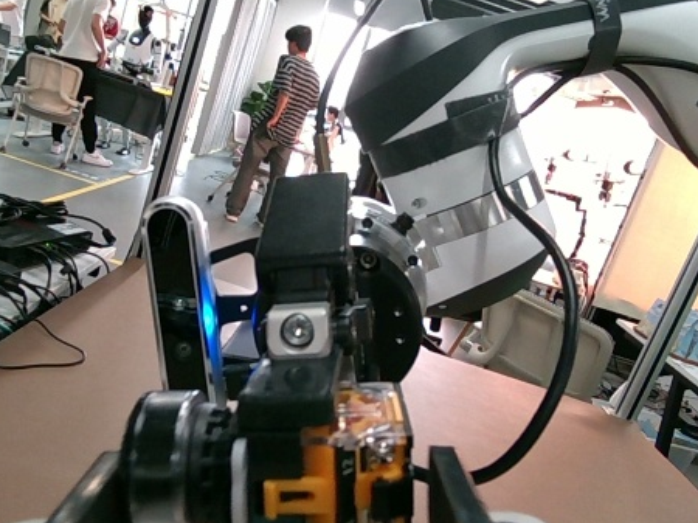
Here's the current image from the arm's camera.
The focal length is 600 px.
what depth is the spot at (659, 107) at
0.402 m
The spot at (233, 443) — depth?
0.143 m
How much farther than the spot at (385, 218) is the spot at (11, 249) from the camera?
0.737 m
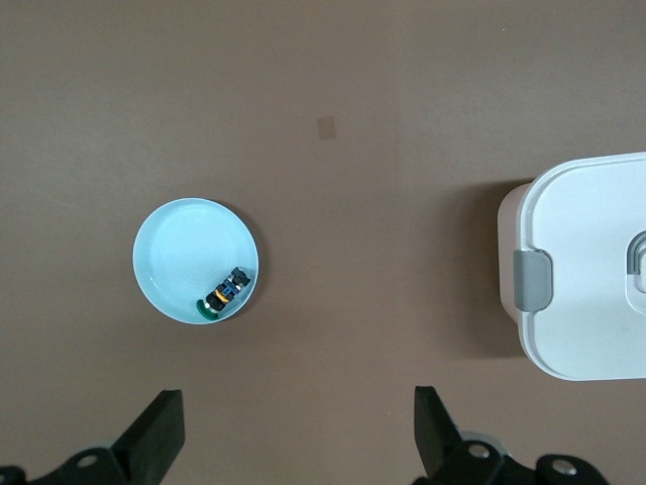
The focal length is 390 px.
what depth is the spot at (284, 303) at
0.580 m
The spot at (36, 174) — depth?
0.573 m
